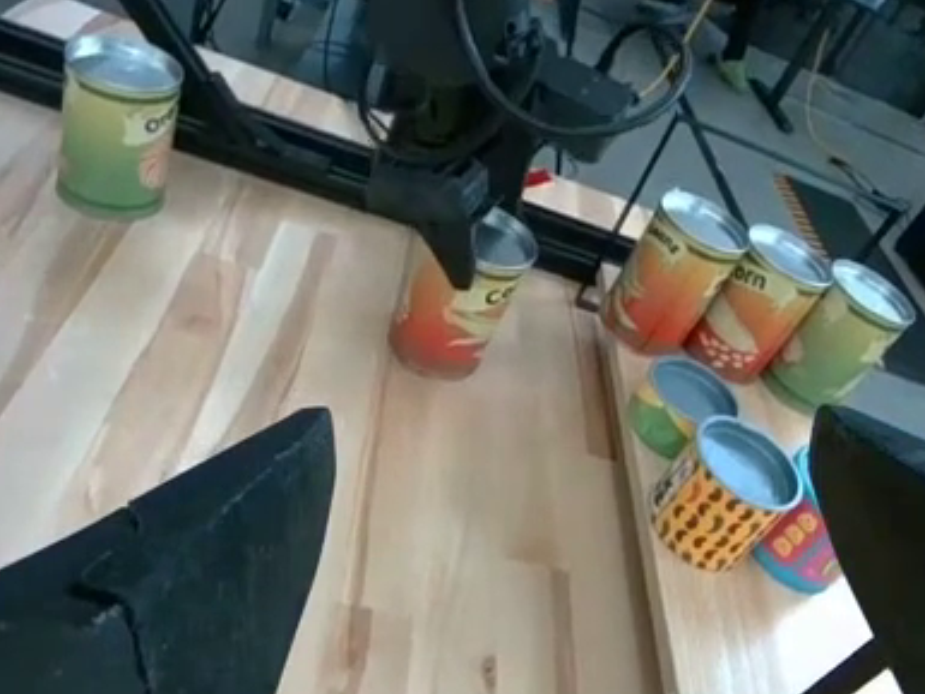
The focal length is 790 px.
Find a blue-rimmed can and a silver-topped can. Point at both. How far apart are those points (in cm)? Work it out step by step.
Blue-rimmed can: at (794, 553), depth ≈ 43.3 cm
Silver-topped can: at (863, 313), depth ≈ 53.5 cm
Difference in the image plane ≈ 15.8 cm
Depth difference = 53.5 − 43.3 = 10.2 cm
Total distance = √(difference in the image plane² + depth difference²) = √(15.8² + 10.2²) = 18.8 cm
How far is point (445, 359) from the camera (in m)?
0.523
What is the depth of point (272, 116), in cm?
66.4
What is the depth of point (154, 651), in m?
0.063
